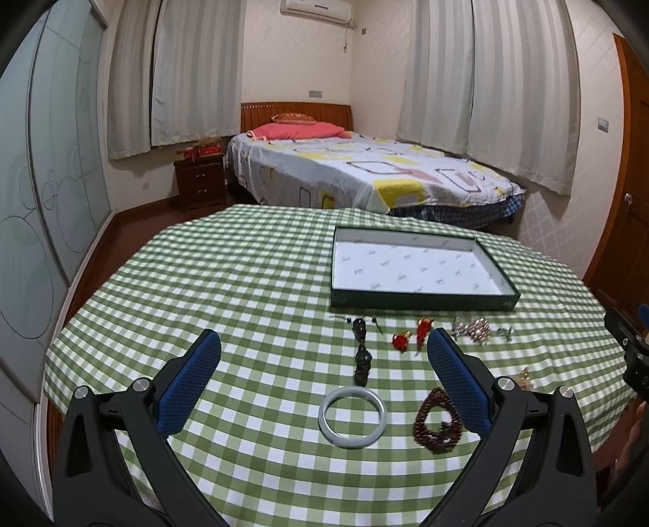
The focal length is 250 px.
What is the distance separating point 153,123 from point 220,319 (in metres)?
2.288

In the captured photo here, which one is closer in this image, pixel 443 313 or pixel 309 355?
pixel 309 355

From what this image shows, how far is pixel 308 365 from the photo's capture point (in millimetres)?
271

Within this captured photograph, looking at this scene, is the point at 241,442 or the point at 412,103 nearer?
the point at 241,442

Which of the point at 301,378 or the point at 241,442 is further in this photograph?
the point at 301,378

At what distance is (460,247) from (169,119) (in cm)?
243.6

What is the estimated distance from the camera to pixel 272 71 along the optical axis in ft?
6.722

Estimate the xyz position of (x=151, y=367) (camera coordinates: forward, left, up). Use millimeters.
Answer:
(238, 218, -134)

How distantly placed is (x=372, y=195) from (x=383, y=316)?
18.09 inches

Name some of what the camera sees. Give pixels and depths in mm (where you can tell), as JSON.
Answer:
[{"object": "smooth pale bangle", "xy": [351, 416]}, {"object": "checked cloth", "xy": [243, 283], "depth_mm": 397}, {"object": "shallow rectangular tray", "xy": [422, 302], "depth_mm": 342}]

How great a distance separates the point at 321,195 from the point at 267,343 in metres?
0.732

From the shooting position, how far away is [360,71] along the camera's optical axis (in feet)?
7.615

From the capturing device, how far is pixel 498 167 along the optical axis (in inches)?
54.27

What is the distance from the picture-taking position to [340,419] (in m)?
0.214

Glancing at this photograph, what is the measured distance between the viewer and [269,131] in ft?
6.544

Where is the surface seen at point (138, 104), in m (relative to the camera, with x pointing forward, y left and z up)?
(1.417, 1.659, 1.399)

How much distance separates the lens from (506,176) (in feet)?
4.550

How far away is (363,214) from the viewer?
682 millimetres
